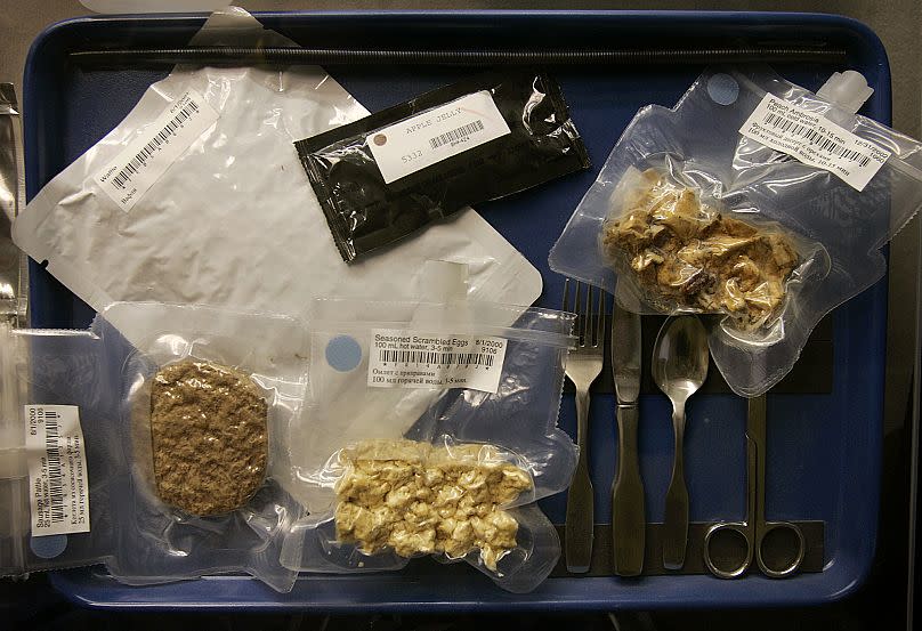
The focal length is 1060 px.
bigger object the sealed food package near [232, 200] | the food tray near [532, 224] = the food tray
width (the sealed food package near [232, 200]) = 0.176 meters
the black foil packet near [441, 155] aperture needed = 0.067 meters
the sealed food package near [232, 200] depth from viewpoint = 0.591 meters
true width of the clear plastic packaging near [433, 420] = 0.152 meters
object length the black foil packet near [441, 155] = 0.147 meters
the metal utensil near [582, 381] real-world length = 0.157 meters
